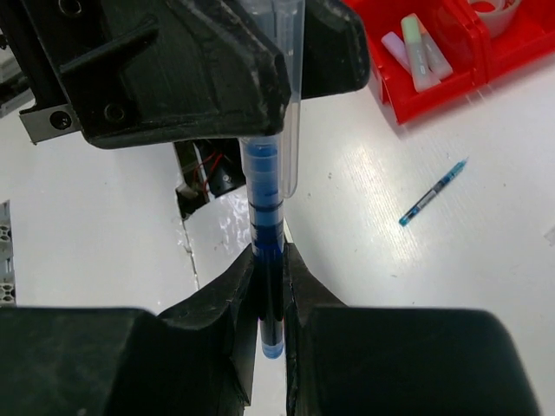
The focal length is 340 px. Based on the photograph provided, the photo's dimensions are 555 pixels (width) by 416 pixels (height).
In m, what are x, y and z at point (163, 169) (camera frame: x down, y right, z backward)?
(-0.062, -0.209, -0.584)

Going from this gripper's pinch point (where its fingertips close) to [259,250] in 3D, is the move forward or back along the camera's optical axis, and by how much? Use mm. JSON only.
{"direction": "back", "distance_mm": 33}

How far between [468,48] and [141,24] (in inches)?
17.49

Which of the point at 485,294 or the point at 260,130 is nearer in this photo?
the point at 260,130

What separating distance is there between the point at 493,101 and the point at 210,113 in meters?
0.481

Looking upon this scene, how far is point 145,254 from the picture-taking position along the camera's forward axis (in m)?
0.552

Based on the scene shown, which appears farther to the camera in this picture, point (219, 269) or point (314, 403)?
point (219, 269)

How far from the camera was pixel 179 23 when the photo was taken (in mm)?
89

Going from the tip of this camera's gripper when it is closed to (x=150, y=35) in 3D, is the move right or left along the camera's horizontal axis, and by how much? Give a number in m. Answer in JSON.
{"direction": "left", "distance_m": 0.033}

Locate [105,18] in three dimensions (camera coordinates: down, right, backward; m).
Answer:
(-0.060, -0.057, -0.108)

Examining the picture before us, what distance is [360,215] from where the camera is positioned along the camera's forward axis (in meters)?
0.468

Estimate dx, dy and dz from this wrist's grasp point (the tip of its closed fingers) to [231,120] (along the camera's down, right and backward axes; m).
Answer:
(-0.042, -0.008, 0.057)

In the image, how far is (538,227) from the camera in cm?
40.2

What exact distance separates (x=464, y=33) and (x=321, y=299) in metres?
0.457

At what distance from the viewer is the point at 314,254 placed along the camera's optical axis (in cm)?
47.2

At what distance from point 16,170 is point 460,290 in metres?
0.831

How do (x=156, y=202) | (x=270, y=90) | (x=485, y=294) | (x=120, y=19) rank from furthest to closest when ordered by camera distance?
1. (x=156, y=202)
2. (x=485, y=294)
3. (x=120, y=19)
4. (x=270, y=90)

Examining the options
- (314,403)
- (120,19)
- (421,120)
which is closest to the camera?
(314,403)

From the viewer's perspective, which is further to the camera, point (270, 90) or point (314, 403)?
point (270, 90)

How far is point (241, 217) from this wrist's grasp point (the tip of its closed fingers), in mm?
366

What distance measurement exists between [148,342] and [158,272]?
21.46 inches

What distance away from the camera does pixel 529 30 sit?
0.460m

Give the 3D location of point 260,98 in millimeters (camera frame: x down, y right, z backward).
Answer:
(-25, -6, -80)

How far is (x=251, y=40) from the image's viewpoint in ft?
0.275

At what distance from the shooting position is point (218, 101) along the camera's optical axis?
93 millimetres

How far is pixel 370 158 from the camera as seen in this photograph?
483mm

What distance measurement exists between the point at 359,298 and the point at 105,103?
393 millimetres
